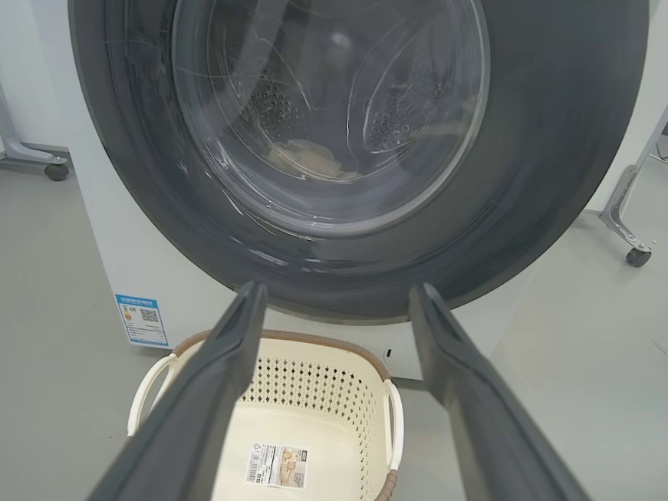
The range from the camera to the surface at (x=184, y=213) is 0.43 m.
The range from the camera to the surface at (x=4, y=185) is 1.09 m.
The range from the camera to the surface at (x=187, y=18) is 0.36 m.
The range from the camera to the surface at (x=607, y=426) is 0.62 m.
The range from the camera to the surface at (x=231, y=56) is 0.39 m.
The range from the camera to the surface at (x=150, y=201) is 0.42 m.
